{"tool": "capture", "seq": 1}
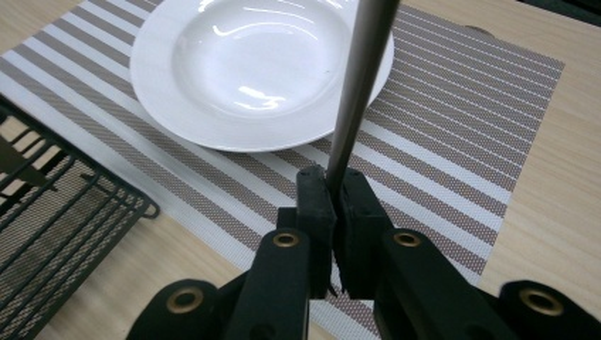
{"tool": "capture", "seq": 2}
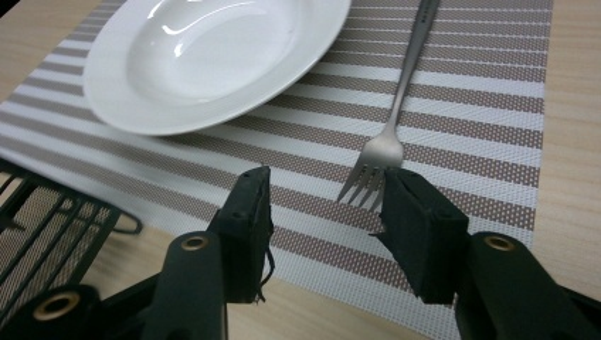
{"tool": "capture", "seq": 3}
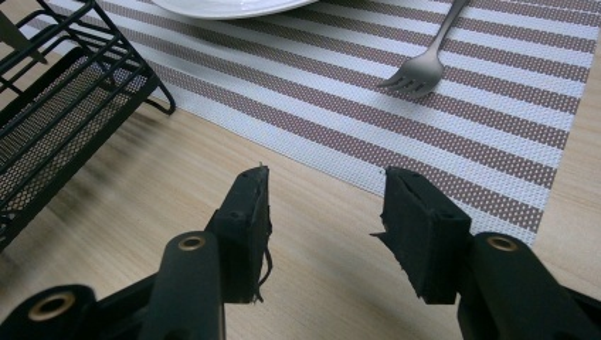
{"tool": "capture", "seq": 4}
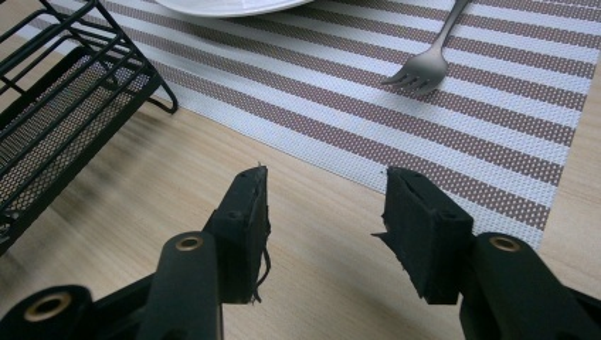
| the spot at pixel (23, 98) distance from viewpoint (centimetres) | 18.8 |
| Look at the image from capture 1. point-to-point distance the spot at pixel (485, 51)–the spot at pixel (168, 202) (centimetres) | 30.6 |
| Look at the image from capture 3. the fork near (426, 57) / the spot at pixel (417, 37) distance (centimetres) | 2.1 |
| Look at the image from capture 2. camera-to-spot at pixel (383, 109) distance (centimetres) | 19.2 |
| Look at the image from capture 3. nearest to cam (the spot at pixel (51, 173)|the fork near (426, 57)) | spot at pixel (51, 173) |
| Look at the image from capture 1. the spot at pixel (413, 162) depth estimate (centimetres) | 23.4 |
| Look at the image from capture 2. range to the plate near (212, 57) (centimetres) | 24.9 |
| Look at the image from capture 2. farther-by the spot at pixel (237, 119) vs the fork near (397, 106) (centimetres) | 3.2 |
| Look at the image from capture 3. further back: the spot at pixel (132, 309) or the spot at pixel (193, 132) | spot at pixel (193, 132) |
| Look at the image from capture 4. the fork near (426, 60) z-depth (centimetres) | 17.9 |
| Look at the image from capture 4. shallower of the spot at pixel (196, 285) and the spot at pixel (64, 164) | spot at pixel (196, 285) |
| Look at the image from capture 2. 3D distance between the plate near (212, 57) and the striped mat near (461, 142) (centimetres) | 19.4 |
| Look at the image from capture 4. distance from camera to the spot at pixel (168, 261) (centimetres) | 6.1 |
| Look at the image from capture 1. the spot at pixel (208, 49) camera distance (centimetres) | 28.1 |
